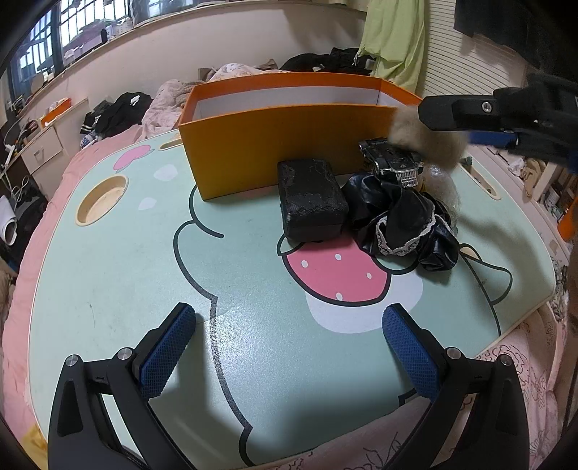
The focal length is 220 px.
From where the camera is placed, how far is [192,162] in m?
0.140

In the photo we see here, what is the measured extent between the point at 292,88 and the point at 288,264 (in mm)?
218

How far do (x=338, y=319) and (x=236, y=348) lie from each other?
5.8cm

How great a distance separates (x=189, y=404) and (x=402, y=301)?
0.136m

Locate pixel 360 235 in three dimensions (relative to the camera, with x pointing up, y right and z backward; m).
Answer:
(0.005, 0.047, -0.139)

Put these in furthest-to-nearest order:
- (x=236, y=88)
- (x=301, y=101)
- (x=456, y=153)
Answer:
(x=301, y=101) → (x=236, y=88) → (x=456, y=153)

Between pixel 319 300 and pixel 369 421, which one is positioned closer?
pixel 369 421

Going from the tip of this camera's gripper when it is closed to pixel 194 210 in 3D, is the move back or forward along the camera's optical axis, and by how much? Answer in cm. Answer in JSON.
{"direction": "forward", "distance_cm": 3.4}

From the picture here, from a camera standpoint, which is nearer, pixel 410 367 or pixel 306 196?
pixel 410 367

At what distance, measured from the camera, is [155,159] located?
0.709 feet

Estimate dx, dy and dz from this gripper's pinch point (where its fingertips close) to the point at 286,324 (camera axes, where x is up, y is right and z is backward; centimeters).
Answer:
(-0.9, 0.0, 1.6)

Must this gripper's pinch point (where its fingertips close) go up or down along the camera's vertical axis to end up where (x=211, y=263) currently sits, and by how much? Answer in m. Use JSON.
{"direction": "up", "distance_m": 0.022}

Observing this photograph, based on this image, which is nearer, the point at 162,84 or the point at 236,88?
the point at 236,88

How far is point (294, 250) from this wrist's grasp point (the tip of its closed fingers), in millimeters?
33

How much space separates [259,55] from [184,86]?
18.50 inches

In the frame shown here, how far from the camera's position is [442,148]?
99 millimetres

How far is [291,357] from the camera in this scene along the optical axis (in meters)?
0.104

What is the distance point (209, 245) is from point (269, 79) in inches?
8.04

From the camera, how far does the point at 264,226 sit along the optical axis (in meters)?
0.156

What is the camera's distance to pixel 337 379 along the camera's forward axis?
0.096 meters

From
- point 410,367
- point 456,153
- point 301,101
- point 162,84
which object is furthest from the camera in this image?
point 162,84

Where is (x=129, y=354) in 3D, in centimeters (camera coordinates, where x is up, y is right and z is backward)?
(-4.3, -6.1, -6.2)

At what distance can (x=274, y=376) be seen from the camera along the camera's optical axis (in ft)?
0.319

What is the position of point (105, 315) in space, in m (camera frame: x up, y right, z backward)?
(-0.050, -0.125, -0.109)

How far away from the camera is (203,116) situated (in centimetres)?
21.5

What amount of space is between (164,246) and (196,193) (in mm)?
57

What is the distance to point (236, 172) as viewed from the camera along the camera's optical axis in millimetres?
159
